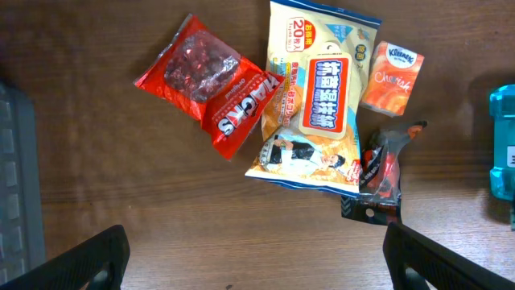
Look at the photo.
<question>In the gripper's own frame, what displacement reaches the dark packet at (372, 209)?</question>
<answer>Right: 141 mm, down: 137 mm, forward: 181 mm.</answer>
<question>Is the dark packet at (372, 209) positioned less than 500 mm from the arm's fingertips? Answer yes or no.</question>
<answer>Yes.</answer>
